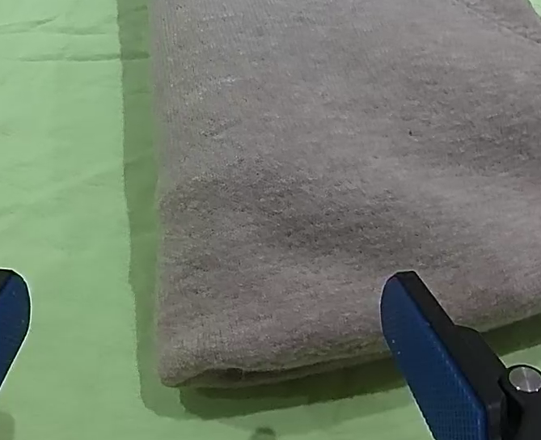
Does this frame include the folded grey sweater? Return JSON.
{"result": true}
